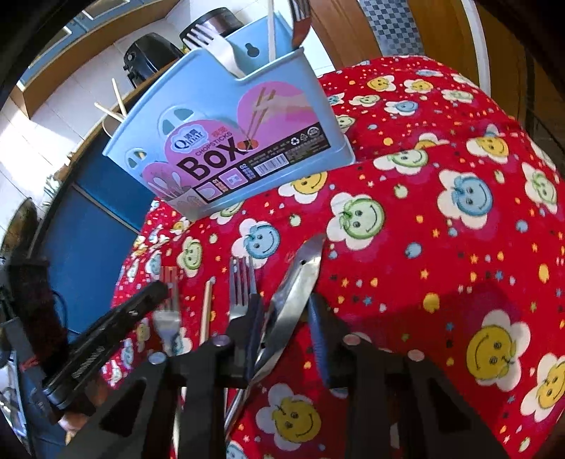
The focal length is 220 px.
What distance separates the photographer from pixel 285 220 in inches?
6.10

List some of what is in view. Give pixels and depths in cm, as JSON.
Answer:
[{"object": "blue utensil holder", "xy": [225, 141], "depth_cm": 13.8}]

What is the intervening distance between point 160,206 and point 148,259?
169 millimetres

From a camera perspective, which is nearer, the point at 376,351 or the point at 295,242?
the point at 376,351

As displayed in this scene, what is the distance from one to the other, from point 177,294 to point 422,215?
204 mm

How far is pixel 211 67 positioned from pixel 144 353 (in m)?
0.256

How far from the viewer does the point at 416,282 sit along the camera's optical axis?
0.305 feet

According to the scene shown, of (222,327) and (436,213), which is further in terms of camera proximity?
(222,327)

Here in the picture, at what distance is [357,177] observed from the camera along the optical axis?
0.133 m

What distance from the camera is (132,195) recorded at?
20.44 inches

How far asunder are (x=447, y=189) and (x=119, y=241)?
0.708 metres

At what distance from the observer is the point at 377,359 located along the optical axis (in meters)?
0.065

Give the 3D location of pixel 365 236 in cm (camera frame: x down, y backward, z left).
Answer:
(-0.5, -11.9, -4.8)

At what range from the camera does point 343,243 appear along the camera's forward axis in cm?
12.6

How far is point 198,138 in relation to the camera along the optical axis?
0.133 m

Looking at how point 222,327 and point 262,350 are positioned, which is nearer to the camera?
point 262,350

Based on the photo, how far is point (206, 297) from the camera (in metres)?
0.157

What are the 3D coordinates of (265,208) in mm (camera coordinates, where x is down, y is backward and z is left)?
(-29, -165, 14)
